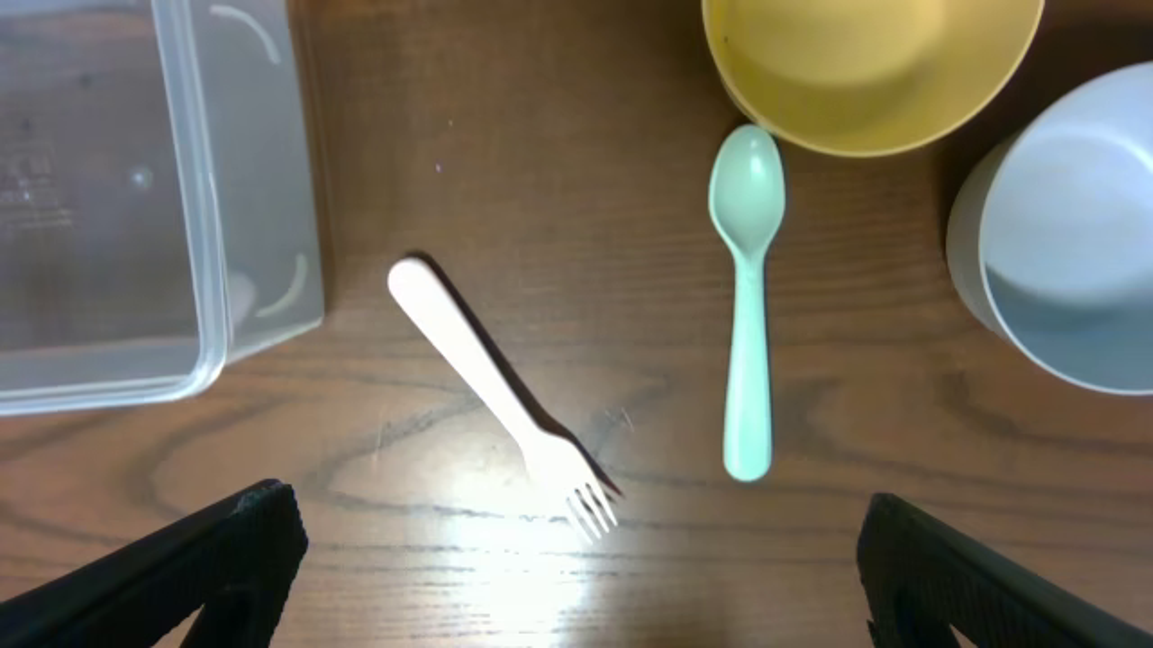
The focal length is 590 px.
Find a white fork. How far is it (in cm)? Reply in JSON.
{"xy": [496, 386], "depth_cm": 27.8}
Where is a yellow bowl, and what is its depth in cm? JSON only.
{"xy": [865, 63], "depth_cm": 25.2}
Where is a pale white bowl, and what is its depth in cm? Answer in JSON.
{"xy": [1063, 236], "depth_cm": 25.5}
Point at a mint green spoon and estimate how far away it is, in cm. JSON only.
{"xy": [748, 297], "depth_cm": 26.3}
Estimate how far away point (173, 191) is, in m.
0.280
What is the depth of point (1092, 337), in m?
0.249
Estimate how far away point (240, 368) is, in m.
0.290
